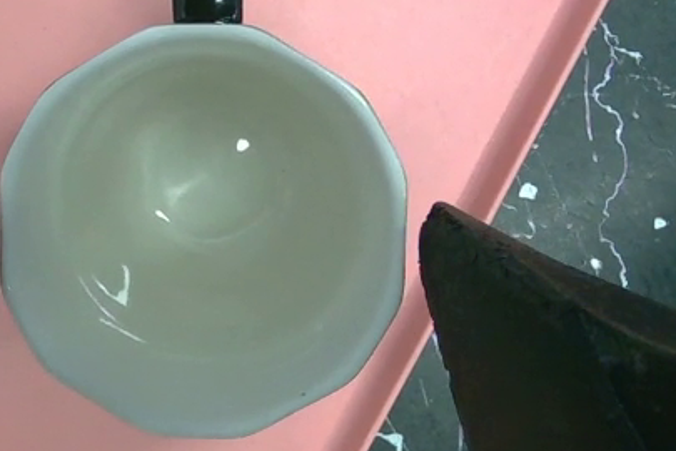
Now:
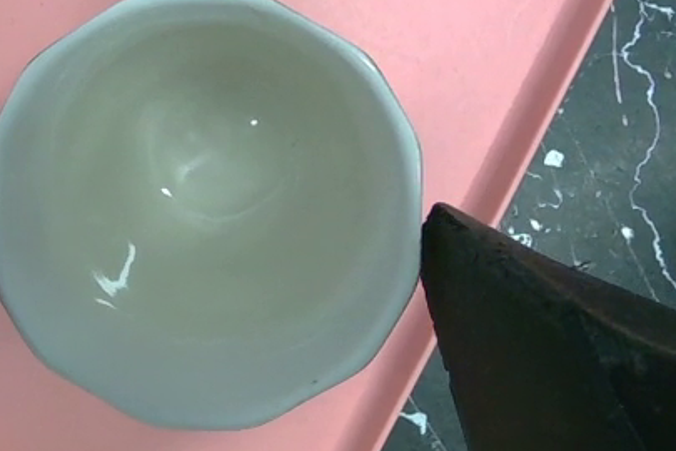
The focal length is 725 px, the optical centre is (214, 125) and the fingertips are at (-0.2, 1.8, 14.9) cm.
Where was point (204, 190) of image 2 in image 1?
[195, 213]
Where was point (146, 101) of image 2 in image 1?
[145, 127]
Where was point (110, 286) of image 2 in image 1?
[110, 301]
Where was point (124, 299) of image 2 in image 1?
[121, 314]
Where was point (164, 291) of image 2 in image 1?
[158, 307]
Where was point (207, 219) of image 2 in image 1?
[198, 240]
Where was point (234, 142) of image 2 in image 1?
[225, 168]
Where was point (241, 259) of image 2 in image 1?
[236, 275]
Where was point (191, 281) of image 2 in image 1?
[188, 294]
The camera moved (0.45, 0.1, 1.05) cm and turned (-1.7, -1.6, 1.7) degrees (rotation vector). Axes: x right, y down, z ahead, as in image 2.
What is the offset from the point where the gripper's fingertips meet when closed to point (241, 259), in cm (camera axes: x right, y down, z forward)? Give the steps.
Same point in image 1: (236, 275)
Lens distortion: small
With the camera's turn undone = (236, 275) rotated by (1.7, 1.6, -1.7) degrees = (260, 252)
Disparity in x = 260 − 241 = 19 px
Pixels from centre = 260 − 214 = 46 px
Depth = (focal length × move right − pixels from centre × move ahead) / disparity = (725 × 0.45 − 46 × 1.05) / 19 = (326.25 − 48.3) / 19 = 277.95 / 19 = 14.6 cm
Right of the camera = (x − centre x) × depth / focal length = (241 − 214) × 14.6 / 725 = 0.5 cm
Down from the camera = (y − centre y) × depth / focal length = (259 − 125) × 14.6 / 725 = 2.7 cm
From the fingertips = (right, down, depth) − fingertips = (0.5, 2.7, 14.6) − (-0.2, 1.8, 14.9) = (0.7, 0.9, -0.3) cm
Is that point where the fingertips would close? yes
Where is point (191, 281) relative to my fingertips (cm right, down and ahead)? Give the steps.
Same point in image 1: (188, 294)
Lens distortion: small
With the camera's turn undone = (188, 294) rotated by (1.7, 1.6, -1.7) degrees = (213, 272)
Disparity in x = 213 − 191 = 22 px
Pixels from centre = 213 − 214 = -1 px
Depth = (focal length × move right − pixels from centre × move ahead) / disparity = (725 × 0.45 − (-1) × 1.05) / 22 = (326.25 − (-1.05)) / 22 = 327.3 / 22 = 14.9 cm
Right of the camera = (x − centre x) × depth / focal length = (191 − 214) × 14.9 / 725 = -0.5 cm
Down from the camera = (y − centre y) × depth / focal length = (281 − 125) × 14.9 / 725 = 3.2 cm
From the fingertips = (right, down, depth) − fingertips = (-0.5, 3.2, 14.9) − (-0.2, 1.8, 14.9) = (-0.3, 1.4, 0.0) cm
Is that point where the fingertips would close? yes
